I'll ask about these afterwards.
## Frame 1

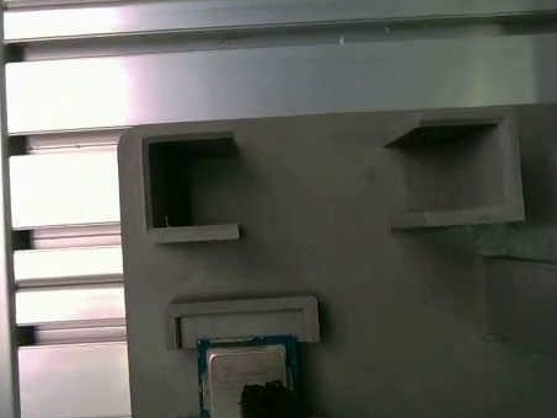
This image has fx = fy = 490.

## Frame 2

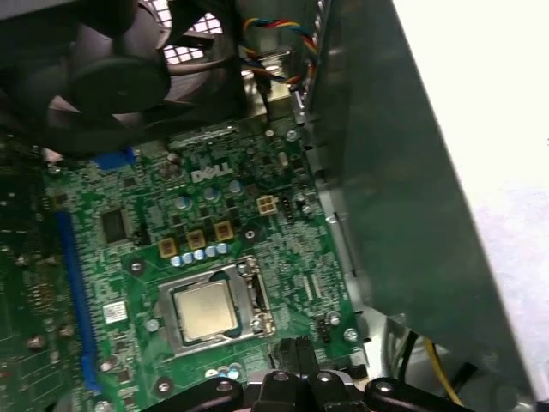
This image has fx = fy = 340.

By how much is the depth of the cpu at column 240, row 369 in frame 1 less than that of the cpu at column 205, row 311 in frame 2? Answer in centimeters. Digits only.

3

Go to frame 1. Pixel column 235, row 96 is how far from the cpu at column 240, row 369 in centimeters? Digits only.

11

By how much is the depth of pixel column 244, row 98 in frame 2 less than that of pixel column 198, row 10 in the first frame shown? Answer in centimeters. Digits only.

4

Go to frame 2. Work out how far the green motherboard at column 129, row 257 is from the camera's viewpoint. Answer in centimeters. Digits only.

22

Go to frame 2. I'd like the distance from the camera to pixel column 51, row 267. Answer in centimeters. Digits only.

19

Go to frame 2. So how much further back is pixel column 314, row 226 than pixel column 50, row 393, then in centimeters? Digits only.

5

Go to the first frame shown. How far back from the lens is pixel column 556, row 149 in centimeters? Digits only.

21

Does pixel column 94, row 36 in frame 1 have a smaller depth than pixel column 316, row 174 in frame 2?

yes

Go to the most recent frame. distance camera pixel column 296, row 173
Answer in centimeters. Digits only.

23

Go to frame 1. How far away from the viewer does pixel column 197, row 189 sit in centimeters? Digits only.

20

